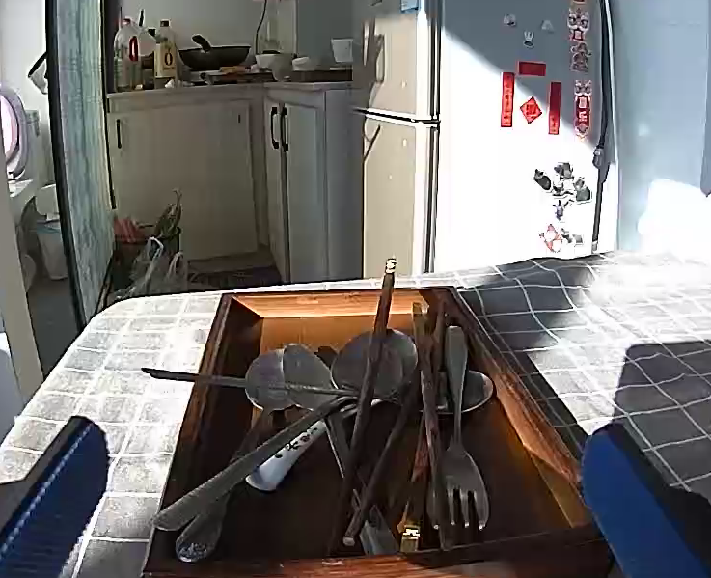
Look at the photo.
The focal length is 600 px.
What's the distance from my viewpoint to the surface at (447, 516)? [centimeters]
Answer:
23.3 centimeters
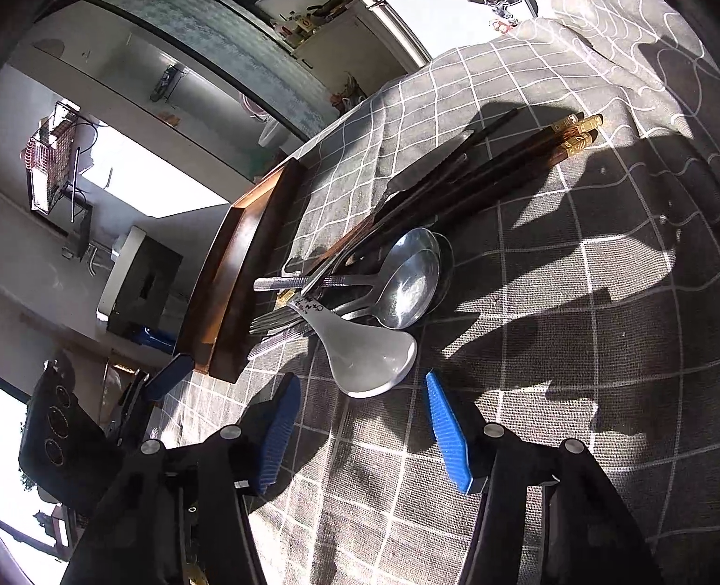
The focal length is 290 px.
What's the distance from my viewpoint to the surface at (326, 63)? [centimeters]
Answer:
152.6 centimeters
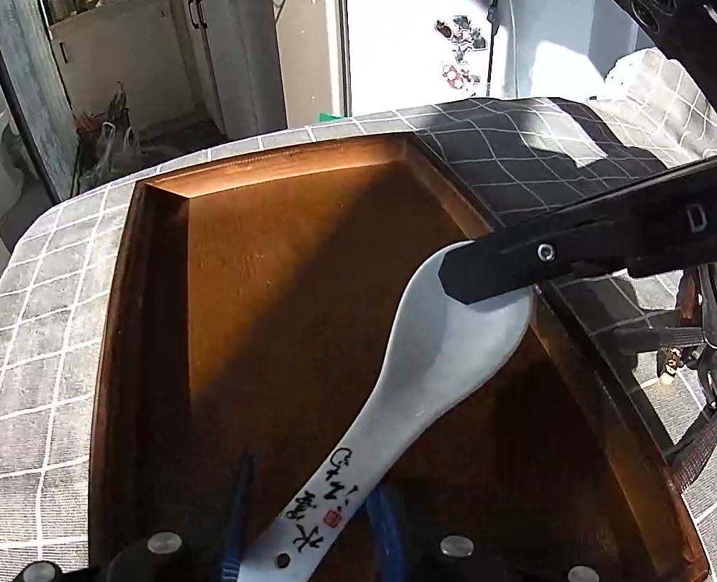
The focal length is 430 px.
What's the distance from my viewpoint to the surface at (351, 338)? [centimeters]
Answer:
16.6 centimeters
